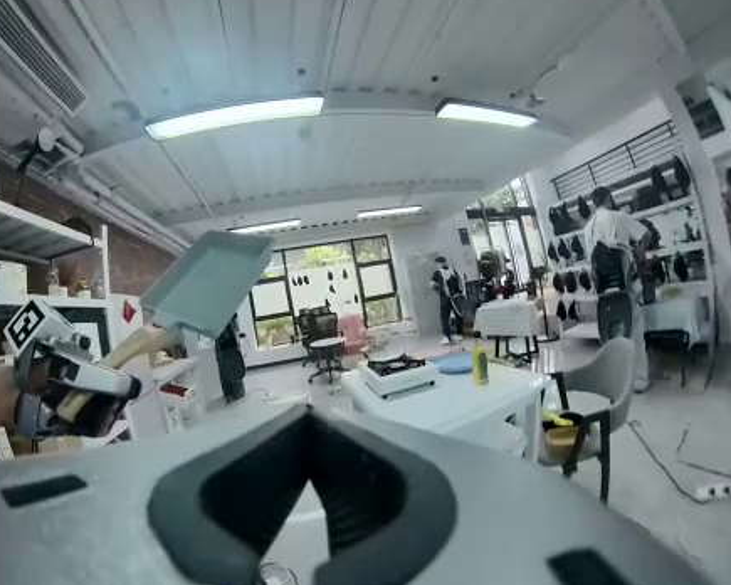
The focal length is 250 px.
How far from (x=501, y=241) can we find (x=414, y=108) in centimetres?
491.8

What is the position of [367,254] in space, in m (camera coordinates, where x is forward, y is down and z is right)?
(5.258, -0.783, 0.043)

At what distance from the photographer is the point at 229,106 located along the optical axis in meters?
1.248

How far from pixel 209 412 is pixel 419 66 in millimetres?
4572

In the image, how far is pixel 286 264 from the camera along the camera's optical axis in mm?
4887

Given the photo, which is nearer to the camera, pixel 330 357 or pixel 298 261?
pixel 330 357

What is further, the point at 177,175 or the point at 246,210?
the point at 246,210

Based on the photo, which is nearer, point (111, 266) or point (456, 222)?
point (111, 266)

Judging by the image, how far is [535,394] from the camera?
79.8 cm

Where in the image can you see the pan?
[205, 281]

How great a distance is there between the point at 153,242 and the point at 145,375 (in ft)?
7.991

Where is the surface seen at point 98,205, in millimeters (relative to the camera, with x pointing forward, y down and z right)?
(1575, -855, -2569)

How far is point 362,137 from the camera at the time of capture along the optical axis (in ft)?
8.718

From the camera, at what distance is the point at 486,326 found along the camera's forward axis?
323.6 centimetres

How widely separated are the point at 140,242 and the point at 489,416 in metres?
4.225

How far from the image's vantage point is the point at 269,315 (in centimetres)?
479.1

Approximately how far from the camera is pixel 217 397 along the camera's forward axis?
3435 mm

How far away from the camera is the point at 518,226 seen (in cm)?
617.9
